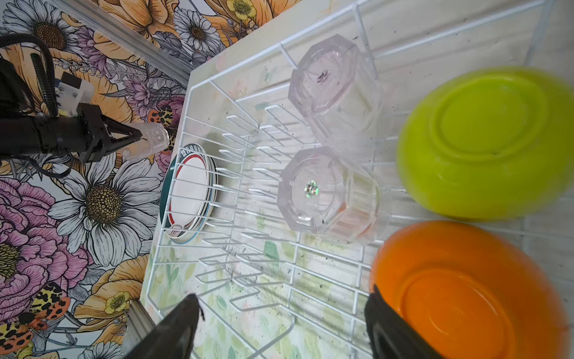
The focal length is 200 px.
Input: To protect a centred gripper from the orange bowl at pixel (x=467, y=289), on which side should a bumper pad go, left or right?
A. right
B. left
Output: A
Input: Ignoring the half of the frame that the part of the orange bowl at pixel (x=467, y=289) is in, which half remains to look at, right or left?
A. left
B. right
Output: A
